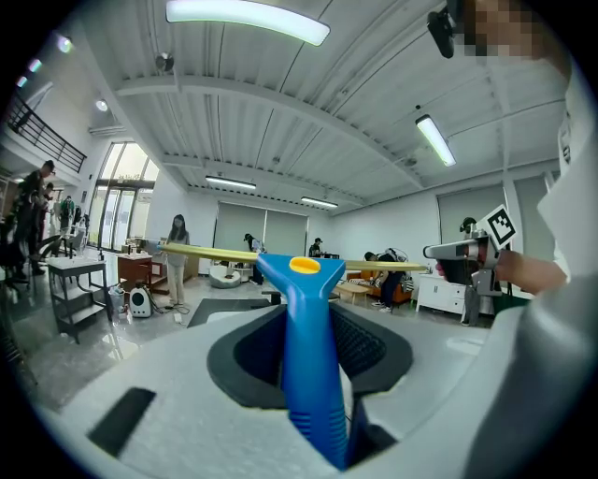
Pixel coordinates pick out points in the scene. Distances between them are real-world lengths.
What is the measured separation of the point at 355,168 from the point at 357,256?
2.955 metres

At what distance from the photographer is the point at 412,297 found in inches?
113.10

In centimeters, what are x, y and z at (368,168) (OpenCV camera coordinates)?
(139.6, -148.5, 273.6)

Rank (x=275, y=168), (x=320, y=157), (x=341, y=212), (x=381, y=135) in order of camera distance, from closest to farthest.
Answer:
(x=381, y=135)
(x=320, y=157)
(x=275, y=168)
(x=341, y=212)

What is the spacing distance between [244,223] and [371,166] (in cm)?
434.6

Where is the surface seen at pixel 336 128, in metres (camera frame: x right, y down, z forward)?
(0.421, -1.404, 1.537)

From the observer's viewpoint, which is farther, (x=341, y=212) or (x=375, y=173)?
(x=341, y=212)

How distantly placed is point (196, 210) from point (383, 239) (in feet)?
19.836

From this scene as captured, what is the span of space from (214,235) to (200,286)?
6.422ft

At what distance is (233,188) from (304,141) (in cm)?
315.3

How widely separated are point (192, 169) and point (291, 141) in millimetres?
2868

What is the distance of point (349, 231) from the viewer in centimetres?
512.6

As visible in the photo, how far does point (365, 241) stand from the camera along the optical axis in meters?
4.460

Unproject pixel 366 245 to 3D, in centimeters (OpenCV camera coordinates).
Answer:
(205.3, 27.4, 440.9)

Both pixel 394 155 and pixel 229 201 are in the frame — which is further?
pixel 229 201

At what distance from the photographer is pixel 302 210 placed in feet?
18.368

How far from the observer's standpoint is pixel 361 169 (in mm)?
2804

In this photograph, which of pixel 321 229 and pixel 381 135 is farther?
pixel 321 229

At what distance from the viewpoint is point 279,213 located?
5311 mm

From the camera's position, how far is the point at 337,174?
312.1cm

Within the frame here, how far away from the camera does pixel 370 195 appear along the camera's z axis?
4117 mm

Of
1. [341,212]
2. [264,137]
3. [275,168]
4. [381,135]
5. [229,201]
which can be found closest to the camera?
[381,135]

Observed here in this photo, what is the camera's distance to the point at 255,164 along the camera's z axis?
2.838 metres
